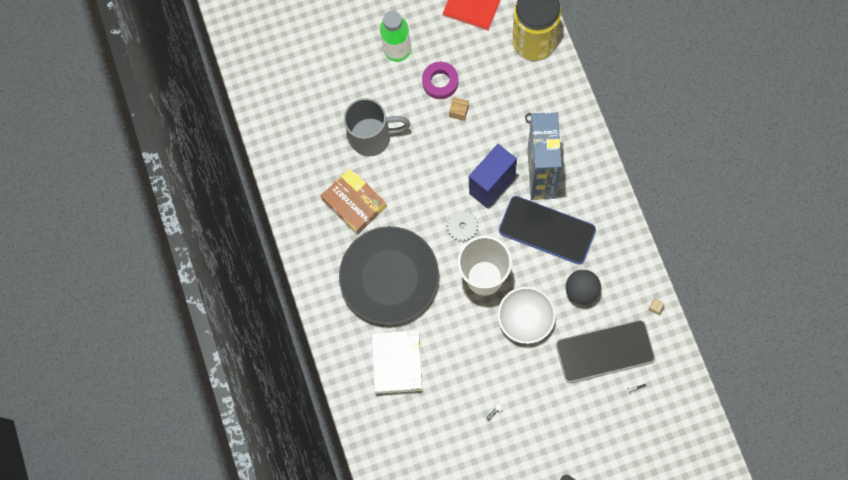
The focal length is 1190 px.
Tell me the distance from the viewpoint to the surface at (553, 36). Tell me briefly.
Roughly 6.4 feet.

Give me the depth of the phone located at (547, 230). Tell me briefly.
It's 6.4 feet away.

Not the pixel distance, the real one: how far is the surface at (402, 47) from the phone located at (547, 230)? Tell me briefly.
Just about 1.3 feet.

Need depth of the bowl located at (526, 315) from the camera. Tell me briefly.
The camera is 6.3 feet from the bowl located at (526, 315).

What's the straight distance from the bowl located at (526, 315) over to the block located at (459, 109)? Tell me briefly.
Around 1.2 feet, point to point.

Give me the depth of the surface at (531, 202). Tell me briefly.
6.4 feet or so.

